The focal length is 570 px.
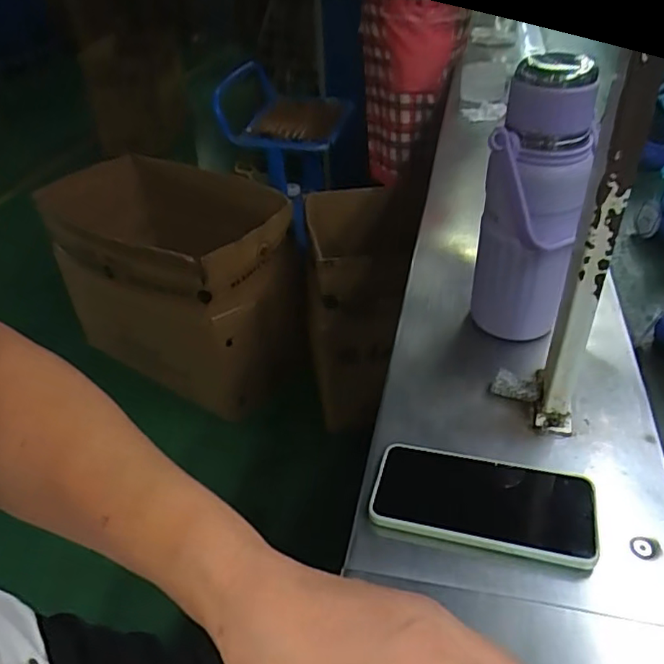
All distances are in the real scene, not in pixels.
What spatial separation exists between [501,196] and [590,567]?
326mm

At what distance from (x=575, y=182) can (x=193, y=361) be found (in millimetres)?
1094

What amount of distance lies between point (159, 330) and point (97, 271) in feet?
0.682

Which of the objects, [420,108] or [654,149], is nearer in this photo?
[654,149]

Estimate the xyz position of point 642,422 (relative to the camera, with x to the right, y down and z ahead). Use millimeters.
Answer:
(271, 79, 501)

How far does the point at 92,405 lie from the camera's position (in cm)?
27.8

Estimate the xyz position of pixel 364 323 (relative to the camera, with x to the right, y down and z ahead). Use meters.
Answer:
(0.071, -0.018, 1.237)

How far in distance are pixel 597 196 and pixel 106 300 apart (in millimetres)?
1269

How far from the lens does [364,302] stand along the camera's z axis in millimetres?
1199

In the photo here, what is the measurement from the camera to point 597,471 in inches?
18.06

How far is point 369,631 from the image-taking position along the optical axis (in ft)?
0.663

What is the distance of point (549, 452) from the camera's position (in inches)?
18.71

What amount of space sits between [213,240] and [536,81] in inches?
47.36

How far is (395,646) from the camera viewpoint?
7.77 inches

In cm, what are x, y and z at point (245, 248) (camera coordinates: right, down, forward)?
(-18.8, -18.0, 124.1)

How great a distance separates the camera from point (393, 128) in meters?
1.442

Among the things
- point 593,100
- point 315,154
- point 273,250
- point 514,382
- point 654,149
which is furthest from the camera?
point 315,154

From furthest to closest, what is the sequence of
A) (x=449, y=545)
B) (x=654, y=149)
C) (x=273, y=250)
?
1. (x=273, y=250)
2. (x=654, y=149)
3. (x=449, y=545)

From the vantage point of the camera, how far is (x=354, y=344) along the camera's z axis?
1.280m

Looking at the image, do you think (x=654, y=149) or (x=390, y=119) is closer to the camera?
(x=654, y=149)

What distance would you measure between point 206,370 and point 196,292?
0.806ft

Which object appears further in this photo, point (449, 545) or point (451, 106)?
point (451, 106)

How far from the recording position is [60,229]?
4.321ft
